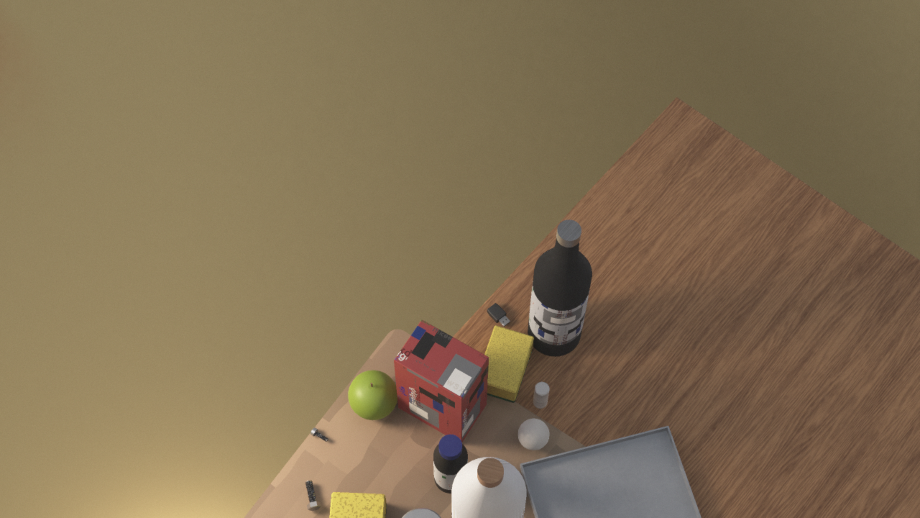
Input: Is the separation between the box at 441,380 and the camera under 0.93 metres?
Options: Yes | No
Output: No
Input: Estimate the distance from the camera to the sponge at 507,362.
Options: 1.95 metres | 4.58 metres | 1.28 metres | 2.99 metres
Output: 1.95 metres
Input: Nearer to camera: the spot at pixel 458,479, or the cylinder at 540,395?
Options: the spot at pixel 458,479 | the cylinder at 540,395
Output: the spot at pixel 458,479
